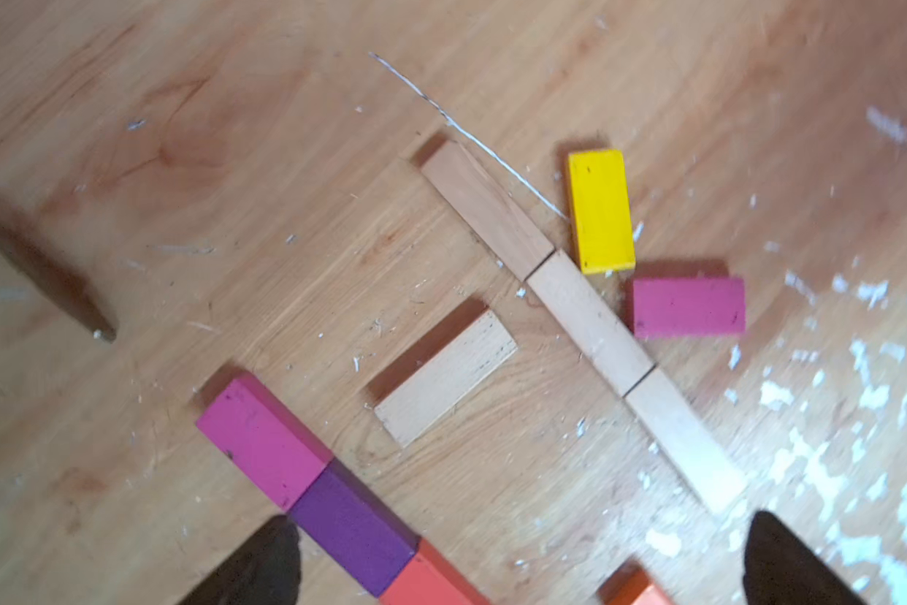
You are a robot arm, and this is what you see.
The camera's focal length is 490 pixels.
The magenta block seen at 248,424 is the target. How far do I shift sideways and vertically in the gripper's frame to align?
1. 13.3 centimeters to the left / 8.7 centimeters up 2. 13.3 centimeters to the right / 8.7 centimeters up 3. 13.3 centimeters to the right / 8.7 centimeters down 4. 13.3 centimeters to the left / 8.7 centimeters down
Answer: 4
